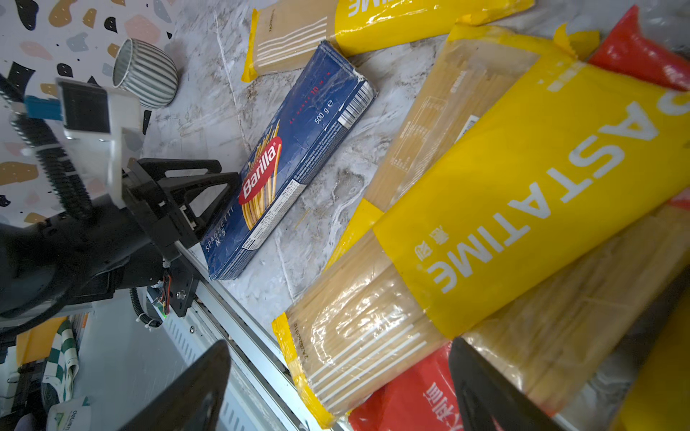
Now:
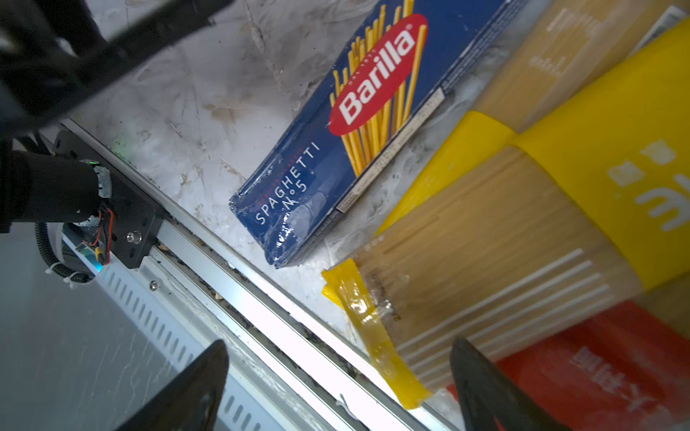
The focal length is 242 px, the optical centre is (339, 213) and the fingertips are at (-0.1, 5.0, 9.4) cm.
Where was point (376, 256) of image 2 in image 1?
[298, 310]
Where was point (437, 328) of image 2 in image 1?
[327, 365]
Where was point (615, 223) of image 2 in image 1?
[418, 287]
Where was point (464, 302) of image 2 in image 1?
[342, 346]
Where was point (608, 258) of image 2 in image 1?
[416, 314]
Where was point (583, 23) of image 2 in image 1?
[419, 132]
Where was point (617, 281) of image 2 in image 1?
[425, 330]
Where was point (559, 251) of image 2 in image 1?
[389, 308]
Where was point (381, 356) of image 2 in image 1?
[299, 384]
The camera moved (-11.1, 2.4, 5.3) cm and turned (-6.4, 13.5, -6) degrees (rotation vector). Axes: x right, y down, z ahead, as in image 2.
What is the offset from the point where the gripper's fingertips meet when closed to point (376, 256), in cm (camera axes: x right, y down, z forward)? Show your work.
In image 1: (298, 310)
Lens distortion: small
Without the rotation = (298, 310) rotated by (6.4, -13.5, 6) degrees = (229, 278)
Parallax in x = 229 - 376 = -147 px
Pixels from centre = 229 - 339 = -110 px
Depth = (focal length * move right - pixels from centre * move ahead) / parallax = (242 * (-11.1) - (-110) * 5.3) / (-147) = (-2686.2 - (-583)) / (-147) = -2103.2 / (-147) = 14.3 cm
Right of the camera ~ 2.2 cm
Down from the camera ~ 2.4 cm
From the fingertips = (right, down, depth) - fingertips = (2.2, 2.4, 14.3) - (-0.1, 5.0, 9.4) = (2.3, -2.6, 4.9) cm
Is that point where the fingertips would close? no
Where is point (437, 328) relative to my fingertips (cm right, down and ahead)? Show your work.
In image 1: (327, 365)
Lens distortion: small
Without the rotation = (327, 365) rotated by (6.4, -13.5, 6) degrees = (256, 331)
Parallax in x = 256 - 437 = -181 px
Pixels from centre = 256 - 339 = -83 px
Depth = (focal length * move right - pixels from centre * move ahead) / parallax = (242 * (-11.1) - (-83) * 5.3) / (-181) = (-2686.2 - (-439.9)) / (-181) = -2246.3 / (-181) = 12.4 cm
Right of the camera ~ 5.0 cm
Down from the camera ~ 5.5 cm
From the fingertips = (right, down, depth) - fingertips = (5.0, 5.5, 12.4) - (-0.1, 5.0, 9.4) = (5.1, 0.5, 3.0) cm
Is that point where the fingertips would close? no
